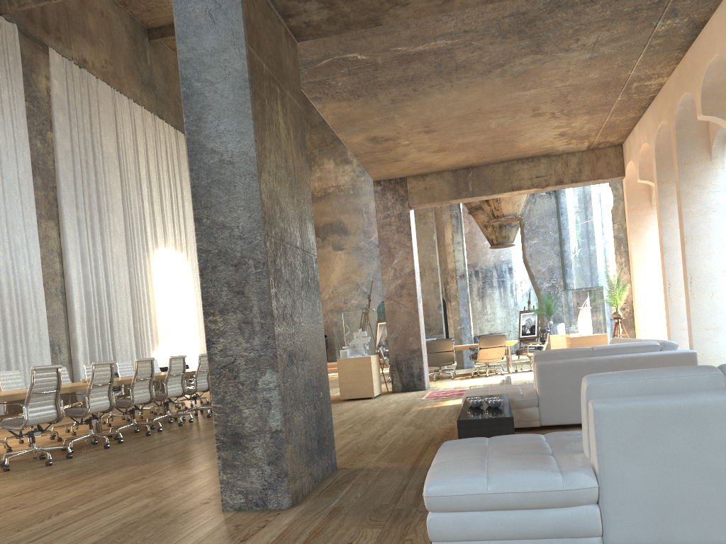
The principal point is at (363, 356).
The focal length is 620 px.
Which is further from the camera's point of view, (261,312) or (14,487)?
(14,487)

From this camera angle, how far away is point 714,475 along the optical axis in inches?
92.2

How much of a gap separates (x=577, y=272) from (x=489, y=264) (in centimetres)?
2976

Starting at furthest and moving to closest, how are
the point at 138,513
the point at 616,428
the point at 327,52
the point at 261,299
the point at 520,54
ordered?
the point at 520,54 > the point at 327,52 > the point at 138,513 > the point at 261,299 > the point at 616,428

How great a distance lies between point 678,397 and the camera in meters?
2.38

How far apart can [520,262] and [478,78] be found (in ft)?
58.5

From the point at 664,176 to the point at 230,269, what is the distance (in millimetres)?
7183

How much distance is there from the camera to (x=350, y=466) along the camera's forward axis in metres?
4.82

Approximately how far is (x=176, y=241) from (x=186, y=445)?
575 inches

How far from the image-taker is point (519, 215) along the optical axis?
50.0 ft

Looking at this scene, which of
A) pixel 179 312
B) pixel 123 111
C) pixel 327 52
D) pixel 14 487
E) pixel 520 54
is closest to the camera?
pixel 14 487

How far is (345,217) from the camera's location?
25.1m

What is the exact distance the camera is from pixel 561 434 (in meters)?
3.24

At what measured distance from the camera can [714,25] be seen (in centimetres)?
613

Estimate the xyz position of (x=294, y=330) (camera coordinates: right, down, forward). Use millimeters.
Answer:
(-446, -168, 4058)

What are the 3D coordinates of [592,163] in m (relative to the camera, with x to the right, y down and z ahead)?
(3.87, -3.26, 10.51)

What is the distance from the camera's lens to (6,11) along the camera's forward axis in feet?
44.0

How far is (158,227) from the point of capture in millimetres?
19081

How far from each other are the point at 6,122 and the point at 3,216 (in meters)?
2.10

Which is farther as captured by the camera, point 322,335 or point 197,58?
point 322,335

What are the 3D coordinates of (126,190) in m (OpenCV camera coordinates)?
(-6.64, -4.66, 17.49)

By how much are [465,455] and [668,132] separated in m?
7.45

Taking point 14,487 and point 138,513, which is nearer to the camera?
point 138,513
